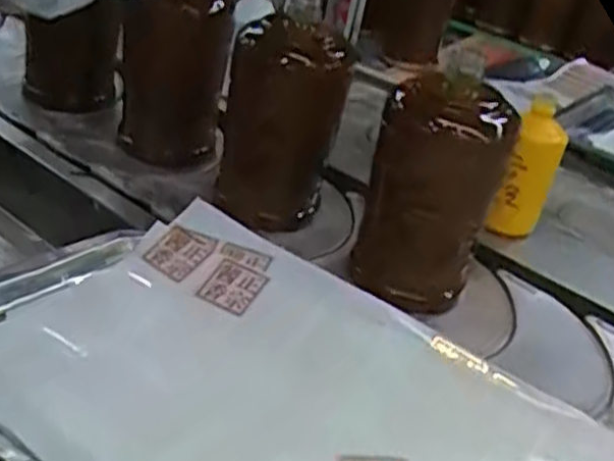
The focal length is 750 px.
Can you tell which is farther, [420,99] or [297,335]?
[420,99]

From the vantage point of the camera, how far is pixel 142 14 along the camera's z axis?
0.615 m

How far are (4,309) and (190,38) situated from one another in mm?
336

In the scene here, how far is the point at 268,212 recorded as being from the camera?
620 mm

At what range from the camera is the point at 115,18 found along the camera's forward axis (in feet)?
2.001

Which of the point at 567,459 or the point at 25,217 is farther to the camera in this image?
the point at 25,217

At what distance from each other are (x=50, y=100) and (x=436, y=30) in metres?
0.673

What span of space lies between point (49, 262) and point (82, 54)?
271 mm

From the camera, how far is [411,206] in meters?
0.514

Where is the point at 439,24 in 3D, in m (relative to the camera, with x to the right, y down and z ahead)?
(0.200, -0.311, 1.146)

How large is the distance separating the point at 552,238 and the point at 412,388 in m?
0.326

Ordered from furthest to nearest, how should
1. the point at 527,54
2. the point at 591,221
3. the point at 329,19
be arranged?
the point at 527,54
the point at 329,19
the point at 591,221

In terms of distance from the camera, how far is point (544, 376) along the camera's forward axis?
52.5 cm

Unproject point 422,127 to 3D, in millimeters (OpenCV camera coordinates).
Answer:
(76, -68, 502)

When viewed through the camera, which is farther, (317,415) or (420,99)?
(420,99)

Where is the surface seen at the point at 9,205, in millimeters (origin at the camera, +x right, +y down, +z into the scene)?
(-252, -21, 630)

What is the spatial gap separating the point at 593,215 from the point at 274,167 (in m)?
0.340

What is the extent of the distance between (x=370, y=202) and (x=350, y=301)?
121 millimetres

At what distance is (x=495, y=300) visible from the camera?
0.568 metres

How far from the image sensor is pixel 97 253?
0.453 metres

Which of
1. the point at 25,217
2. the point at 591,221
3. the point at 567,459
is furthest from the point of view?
the point at 591,221

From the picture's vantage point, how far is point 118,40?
25.19 inches

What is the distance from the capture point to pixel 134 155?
0.663 m
